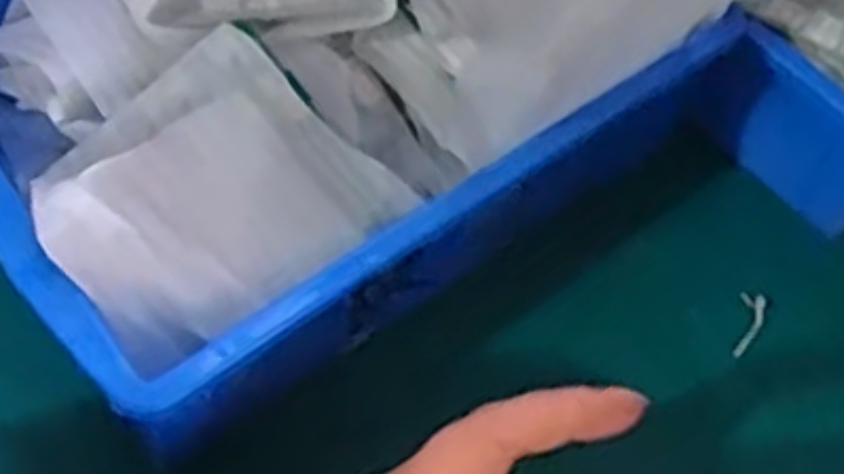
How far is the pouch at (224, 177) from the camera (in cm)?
40.5
